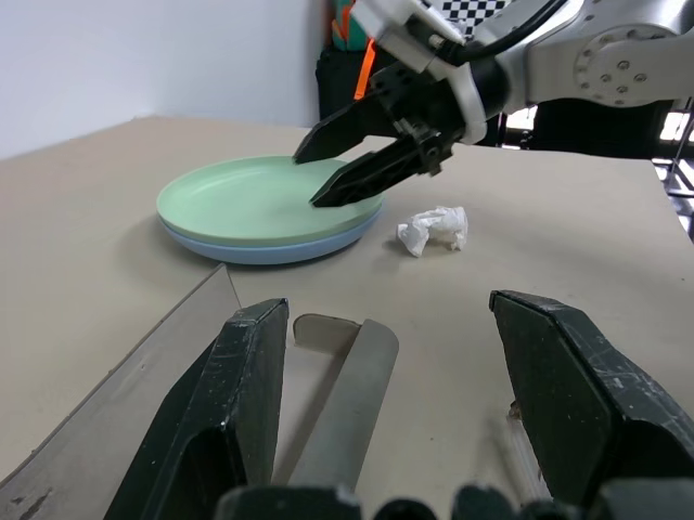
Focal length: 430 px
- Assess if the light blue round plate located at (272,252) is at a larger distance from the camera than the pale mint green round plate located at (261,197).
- no
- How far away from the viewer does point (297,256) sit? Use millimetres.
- Maybe 303 millimetres.
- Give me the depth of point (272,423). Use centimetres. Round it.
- 8 centimetres from the camera.
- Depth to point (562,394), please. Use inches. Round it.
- About 3 inches from the camera.
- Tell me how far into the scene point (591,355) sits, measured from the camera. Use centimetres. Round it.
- 7 centimetres from the camera.
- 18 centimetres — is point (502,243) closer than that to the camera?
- no
